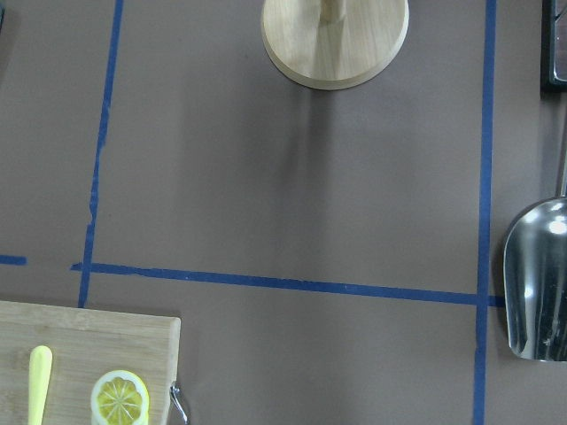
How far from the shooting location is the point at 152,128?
45.0 centimetres

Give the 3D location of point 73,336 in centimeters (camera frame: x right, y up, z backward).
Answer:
(-21.5, -12.8, -41.8)

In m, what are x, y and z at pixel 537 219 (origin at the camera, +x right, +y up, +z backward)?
(0.221, -0.007, -0.356)

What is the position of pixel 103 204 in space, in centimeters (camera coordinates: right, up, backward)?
(-19.8, 0.6, -44.8)

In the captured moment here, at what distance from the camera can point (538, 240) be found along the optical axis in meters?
0.355

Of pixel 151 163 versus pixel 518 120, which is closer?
pixel 518 120

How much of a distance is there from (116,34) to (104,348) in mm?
346

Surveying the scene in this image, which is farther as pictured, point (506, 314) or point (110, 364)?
point (110, 364)

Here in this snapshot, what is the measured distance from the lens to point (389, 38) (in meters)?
0.415

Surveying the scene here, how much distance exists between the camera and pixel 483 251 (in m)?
0.392

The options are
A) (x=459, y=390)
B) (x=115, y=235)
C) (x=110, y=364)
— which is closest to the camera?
(x=459, y=390)

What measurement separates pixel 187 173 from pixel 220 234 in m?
0.076

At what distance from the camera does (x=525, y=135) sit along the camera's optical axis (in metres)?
0.398

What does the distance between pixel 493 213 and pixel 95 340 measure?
415 mm

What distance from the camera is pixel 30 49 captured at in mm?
481

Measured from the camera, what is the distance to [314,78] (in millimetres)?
421

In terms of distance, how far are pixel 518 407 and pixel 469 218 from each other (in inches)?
7.05

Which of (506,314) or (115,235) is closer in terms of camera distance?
(506,314)

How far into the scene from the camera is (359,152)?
0.418 m

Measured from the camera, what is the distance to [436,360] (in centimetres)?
38.7

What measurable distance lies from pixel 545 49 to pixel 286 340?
1.267 feet

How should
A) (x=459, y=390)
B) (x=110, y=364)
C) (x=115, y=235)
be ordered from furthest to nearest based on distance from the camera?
(x=115, y=235), (x=110, y=364), (x=459, y=390)

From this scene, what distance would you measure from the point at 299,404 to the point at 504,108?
0.354 meters
